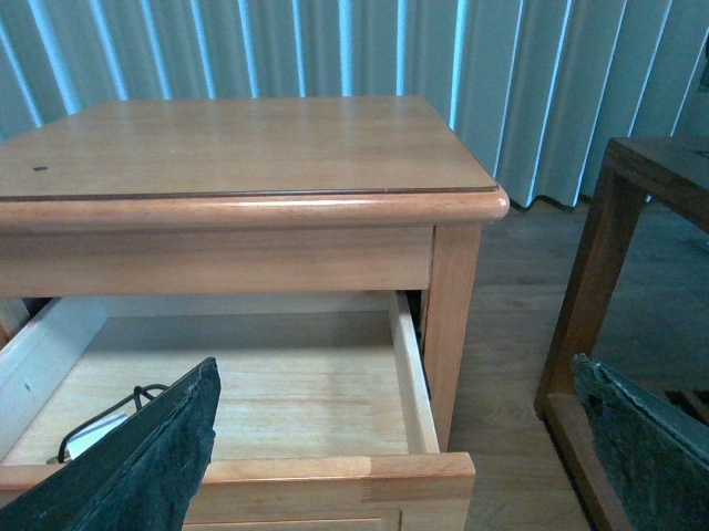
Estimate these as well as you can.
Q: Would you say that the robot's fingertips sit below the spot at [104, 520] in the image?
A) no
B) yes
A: A)
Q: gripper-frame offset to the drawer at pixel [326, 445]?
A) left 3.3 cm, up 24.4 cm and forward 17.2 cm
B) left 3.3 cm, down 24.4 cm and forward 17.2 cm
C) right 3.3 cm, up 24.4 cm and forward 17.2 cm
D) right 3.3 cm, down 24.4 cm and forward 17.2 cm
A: B)
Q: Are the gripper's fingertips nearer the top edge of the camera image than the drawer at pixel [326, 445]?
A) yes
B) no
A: A)
